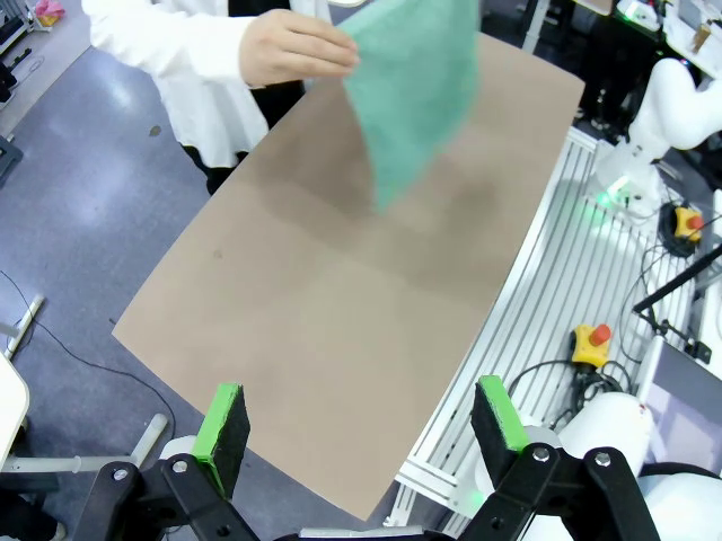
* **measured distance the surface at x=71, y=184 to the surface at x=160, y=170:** 0.65 metres
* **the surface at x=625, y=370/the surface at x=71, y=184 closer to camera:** the surface at x=625, y=370
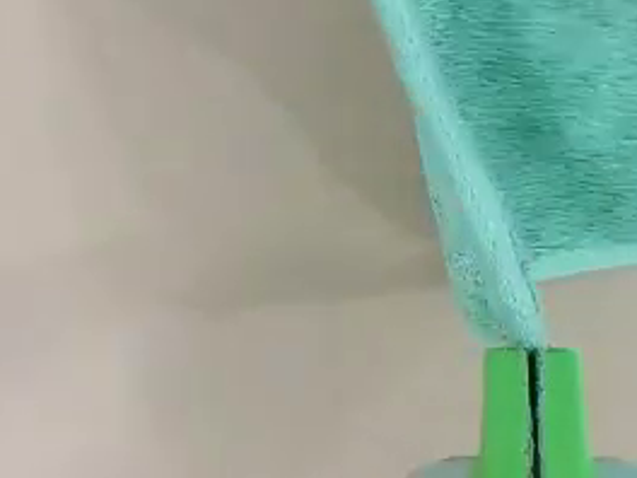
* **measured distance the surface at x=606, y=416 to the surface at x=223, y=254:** 0.14 metres
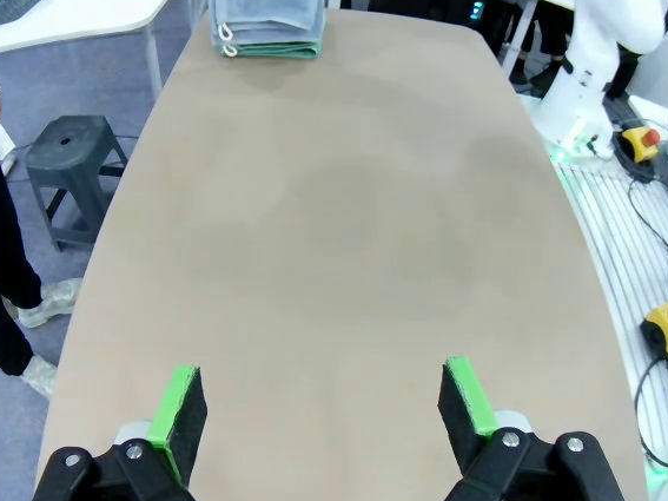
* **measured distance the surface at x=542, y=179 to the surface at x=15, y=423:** 1.55 metres
